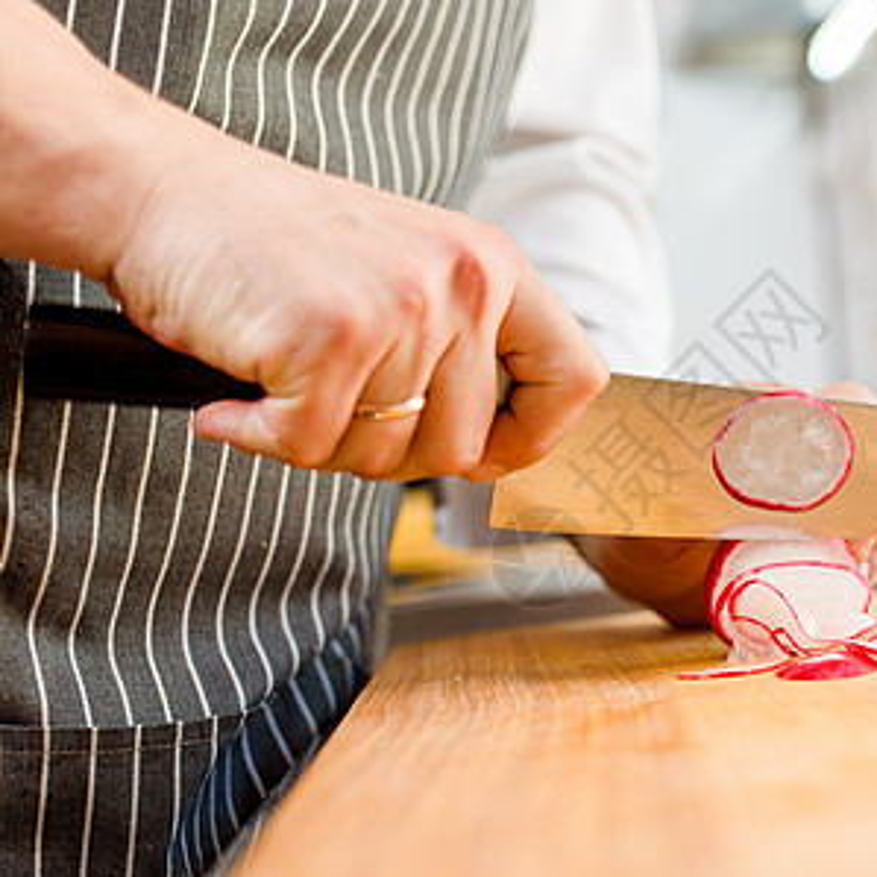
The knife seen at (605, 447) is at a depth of 47.6 centimetres.
